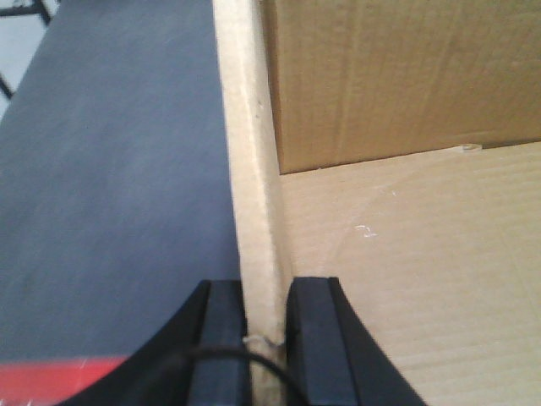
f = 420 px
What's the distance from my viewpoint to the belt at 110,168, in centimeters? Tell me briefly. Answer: The distance between the lens and the belt at 110,168 is 61.8 cm.
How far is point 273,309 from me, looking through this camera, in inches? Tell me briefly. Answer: Measured from the camera, point 273,309 is 3.5 in away.
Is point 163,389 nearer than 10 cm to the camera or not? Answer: Yes.
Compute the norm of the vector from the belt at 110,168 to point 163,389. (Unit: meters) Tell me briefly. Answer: Taking depth into account, the belt at 110,168 and point 163,389 are 0.593 m apart.
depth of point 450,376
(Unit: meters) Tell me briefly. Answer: The distance between the lens and point 450,376 is 0.251 m.
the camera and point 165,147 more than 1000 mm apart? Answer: No.
